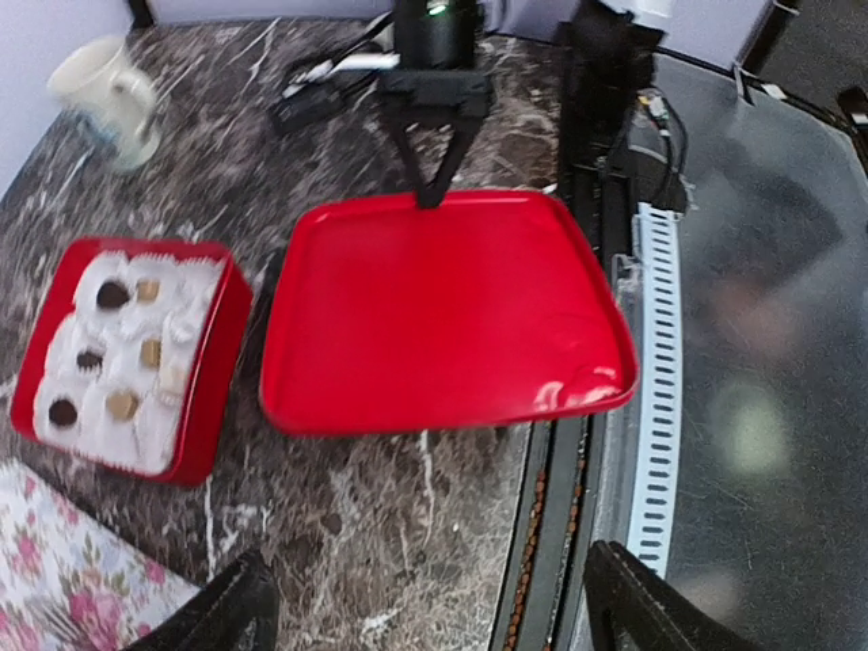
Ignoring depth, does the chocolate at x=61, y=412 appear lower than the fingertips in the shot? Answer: no
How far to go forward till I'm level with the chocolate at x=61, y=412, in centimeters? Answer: 19.4
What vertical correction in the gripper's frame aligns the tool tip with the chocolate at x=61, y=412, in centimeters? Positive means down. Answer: 10.9
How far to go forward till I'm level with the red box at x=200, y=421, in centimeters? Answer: 18.3
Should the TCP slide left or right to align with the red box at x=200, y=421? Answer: left
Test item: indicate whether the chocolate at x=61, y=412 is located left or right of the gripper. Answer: left
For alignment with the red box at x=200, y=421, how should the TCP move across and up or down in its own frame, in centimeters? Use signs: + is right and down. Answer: -16.1, 9.5
